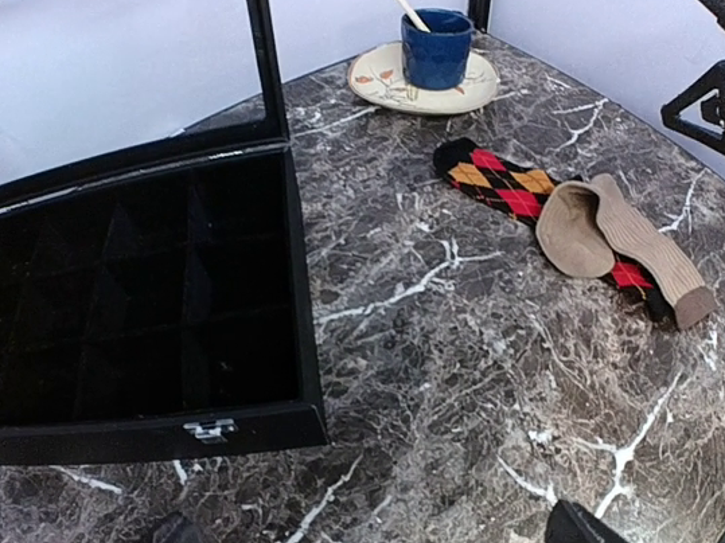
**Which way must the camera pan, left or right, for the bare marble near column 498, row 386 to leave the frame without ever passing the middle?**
left

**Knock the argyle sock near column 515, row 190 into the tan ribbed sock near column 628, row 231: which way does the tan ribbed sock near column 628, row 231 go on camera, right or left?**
right

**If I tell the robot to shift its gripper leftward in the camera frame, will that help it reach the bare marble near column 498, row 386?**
no

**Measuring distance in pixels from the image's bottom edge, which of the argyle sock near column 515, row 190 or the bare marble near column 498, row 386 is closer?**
the bare marble

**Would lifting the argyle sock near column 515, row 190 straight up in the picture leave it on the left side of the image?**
no

